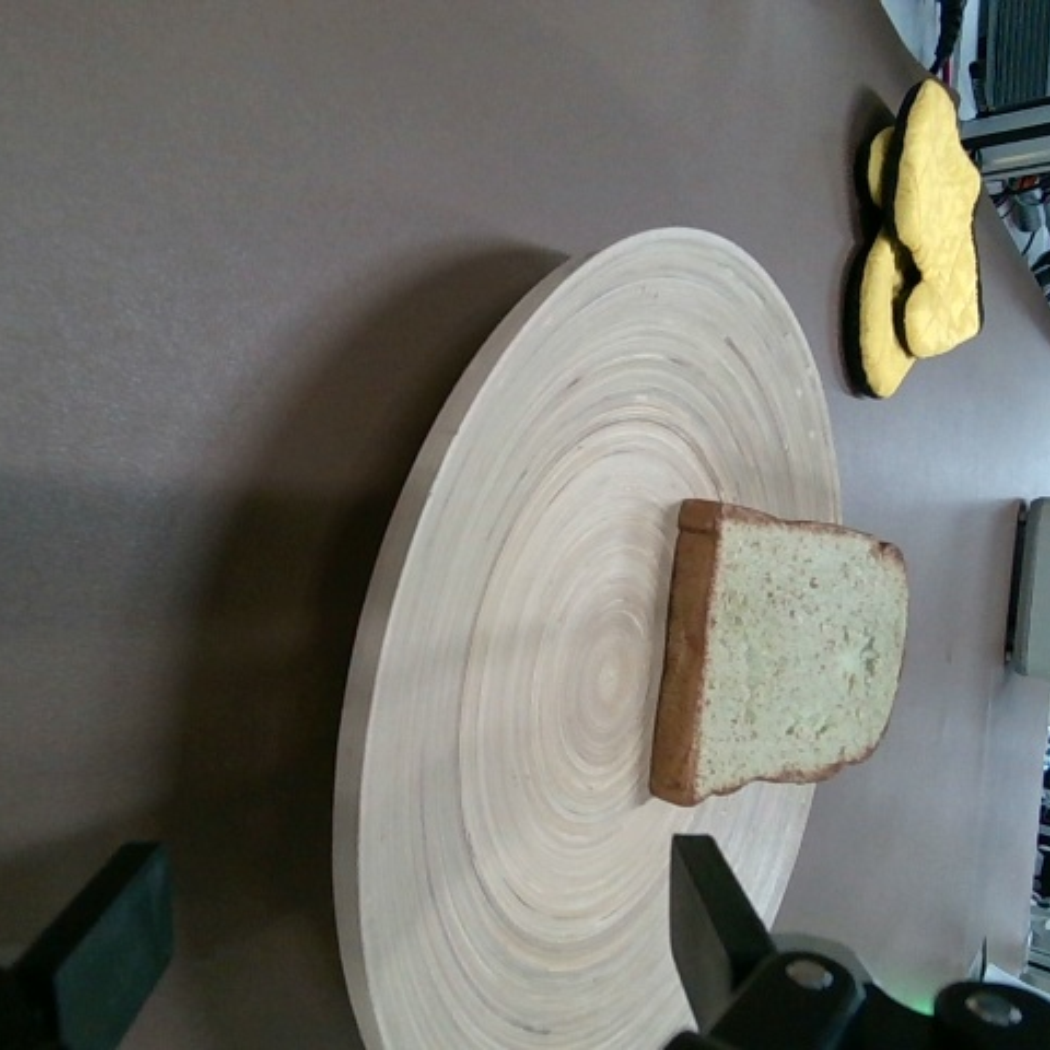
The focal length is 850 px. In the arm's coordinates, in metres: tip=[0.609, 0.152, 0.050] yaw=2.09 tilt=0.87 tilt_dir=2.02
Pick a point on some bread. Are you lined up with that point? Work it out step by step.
Bread: at (788, 611)
Going straight down, the gripper lands at: (356, 825)
Error right in the image: about 0.230 m
Error up in the image: about 0.002 m
Image right, in the arm's axes = (cos(yaw), sin(yaw)) = (cos(2.09), sin(2.09)) = (-0.496, 0.868)
Image up, in the arm's axes = (-sin(yaw), cos(yaw)) = (-0.868, -0.496)
Move = error right * image right + error up * image up = 0.230 * (-0.496, 0.868) + 0.002 * (-0.868, -0.496) = (-0.116, 0.199) m
Goal = tip + move = (0.609, 0.152) + (-0.116, 0.199) = (0.493, 0.351) m
Length of the move = sqrt((-0.116)^2 + 0.199^2) = 0.230 m
Lined up (within 0.02 m)? 0.230 >= 0.02, so no
